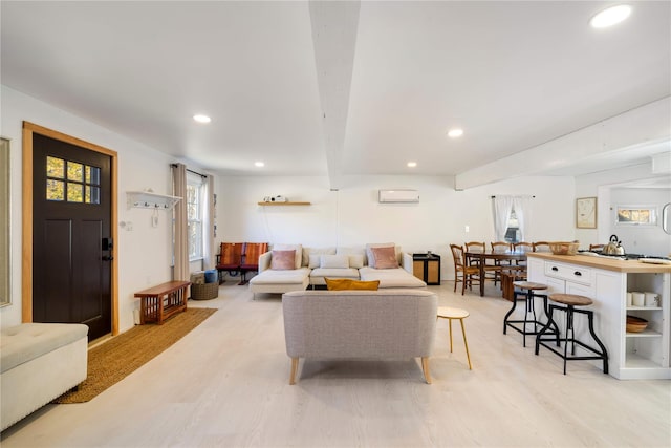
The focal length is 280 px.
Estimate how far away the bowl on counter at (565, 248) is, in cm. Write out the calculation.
Edge pixels: (549, 247), (578, 247)
True span ≈ 33.7 cm
Apparent span = 578 - 549 = 29 px
Distance = focal length · true span / apparent span = 280 · 33.7 / 29 = 325.4 cm
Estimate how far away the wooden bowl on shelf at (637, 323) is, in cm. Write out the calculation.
Edge pixels: (626, 324), (648, 324)
True span ≈ 19.1 cm
Apparent span = 648 - 626 = 22 px
Distance = focal length · true span / apparent span = 280 · 19.1 / 22 = 243.1 cm
